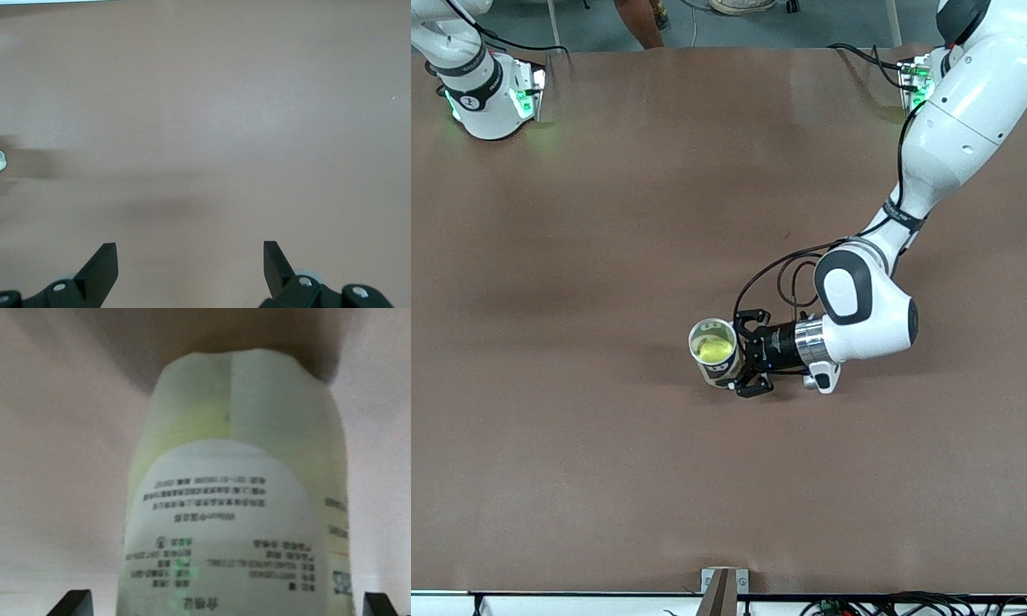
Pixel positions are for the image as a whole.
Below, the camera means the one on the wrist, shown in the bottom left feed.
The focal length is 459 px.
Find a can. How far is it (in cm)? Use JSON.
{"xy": [235, 558], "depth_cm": 11.5}
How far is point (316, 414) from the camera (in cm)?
14.2
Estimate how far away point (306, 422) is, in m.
0.138
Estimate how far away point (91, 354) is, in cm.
15.8
